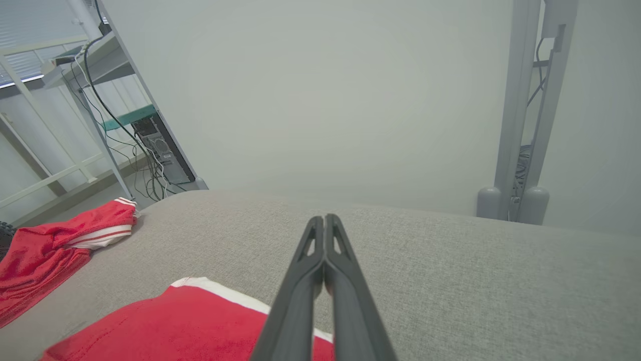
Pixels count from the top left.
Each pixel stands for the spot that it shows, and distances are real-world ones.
Please compute the straight-line distance between pixel (x=193, y=80) and pixel (x=486, y=150).
The distance is about 74.5 cm.
Compute the depth of pixel (x=205, y=61) in camera coordinates.
Somewhere near 63.5 cm.
Does pixel (x=193, y=80) fall at a range of less than 40 cm from the camera?
no
